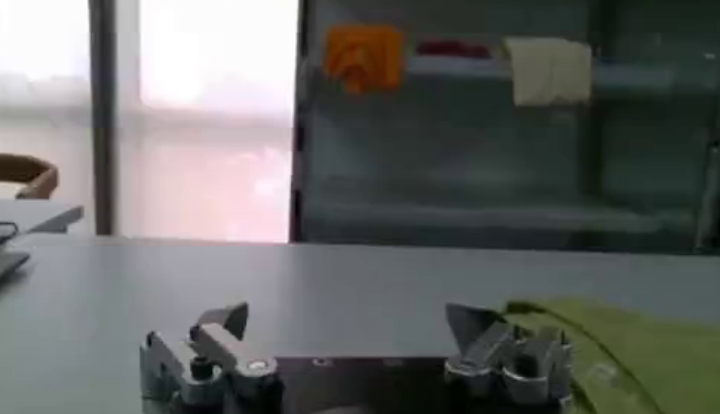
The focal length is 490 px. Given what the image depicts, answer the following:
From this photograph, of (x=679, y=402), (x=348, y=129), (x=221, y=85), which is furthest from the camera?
(x=221, y=85)

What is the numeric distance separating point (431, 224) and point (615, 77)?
0.572 metres

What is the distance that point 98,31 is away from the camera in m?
1.589

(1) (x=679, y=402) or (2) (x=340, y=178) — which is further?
(2) (x=340, y=178)

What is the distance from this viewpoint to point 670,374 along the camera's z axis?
367mm

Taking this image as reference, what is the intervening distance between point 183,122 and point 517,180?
115.0 cm

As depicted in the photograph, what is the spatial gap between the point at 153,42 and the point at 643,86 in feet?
4.876

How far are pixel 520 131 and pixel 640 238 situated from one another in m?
0.456

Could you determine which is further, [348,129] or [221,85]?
[221,85]

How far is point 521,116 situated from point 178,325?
1.415 meters

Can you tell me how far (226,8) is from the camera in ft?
5.284

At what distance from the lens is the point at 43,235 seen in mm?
588

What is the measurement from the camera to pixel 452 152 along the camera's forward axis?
5.158ft

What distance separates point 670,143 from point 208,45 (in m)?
1.540

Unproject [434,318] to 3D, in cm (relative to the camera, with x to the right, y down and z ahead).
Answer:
(6.4, 9.7, 43.7)

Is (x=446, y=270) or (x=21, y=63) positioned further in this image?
(x=21, y=63)

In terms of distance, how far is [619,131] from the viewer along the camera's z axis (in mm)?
1591

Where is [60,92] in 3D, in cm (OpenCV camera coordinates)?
(-106.8, -40.7, 164.1)

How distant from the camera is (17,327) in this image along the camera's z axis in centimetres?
35.4

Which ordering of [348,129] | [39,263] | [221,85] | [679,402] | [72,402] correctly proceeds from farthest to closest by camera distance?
[221,85] → [348,129] → [39,263] → [679,402] → [72,402]

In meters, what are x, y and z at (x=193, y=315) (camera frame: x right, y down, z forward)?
(-0.140, 0.091, 0.403)

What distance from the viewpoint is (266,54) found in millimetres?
1644

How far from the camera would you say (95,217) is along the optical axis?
67.40 inches
